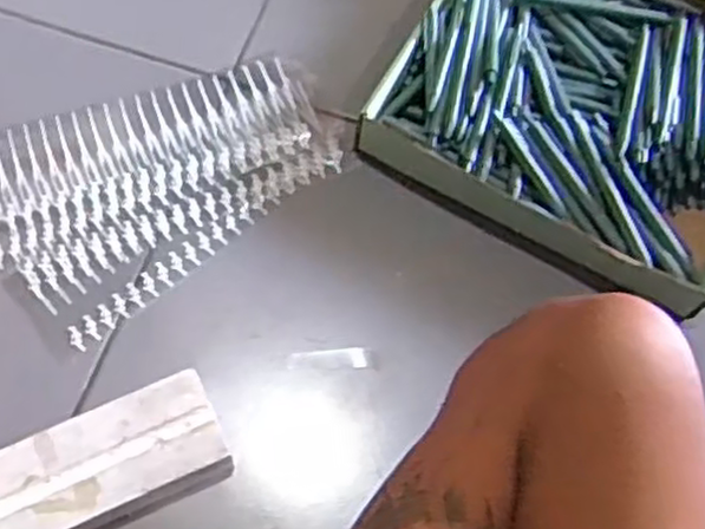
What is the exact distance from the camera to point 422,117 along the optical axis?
723mm

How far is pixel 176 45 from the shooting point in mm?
762

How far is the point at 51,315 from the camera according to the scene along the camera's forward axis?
65.7 cm

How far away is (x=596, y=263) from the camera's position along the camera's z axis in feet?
2.238

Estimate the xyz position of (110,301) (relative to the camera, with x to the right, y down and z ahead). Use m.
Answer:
(-0.194, 0.030, 0.665)

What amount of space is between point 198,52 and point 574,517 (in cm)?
50.0

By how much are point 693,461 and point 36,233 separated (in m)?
0.503

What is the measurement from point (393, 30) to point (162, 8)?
0.212 metres

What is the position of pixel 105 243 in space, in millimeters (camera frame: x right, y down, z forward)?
(-203, -17, 684)

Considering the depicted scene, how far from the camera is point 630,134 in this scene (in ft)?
2.297

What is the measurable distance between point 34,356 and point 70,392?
0.042 metres

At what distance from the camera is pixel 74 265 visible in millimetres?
674

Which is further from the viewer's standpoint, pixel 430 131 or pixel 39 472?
pixel 430 131

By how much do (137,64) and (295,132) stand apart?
16.0 cm

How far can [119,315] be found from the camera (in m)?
0.663

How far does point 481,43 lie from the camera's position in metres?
0.718

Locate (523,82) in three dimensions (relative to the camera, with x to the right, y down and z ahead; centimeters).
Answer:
(13.3, -14.5, 71.2)

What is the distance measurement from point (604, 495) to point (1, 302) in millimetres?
461

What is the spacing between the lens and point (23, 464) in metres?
0.568
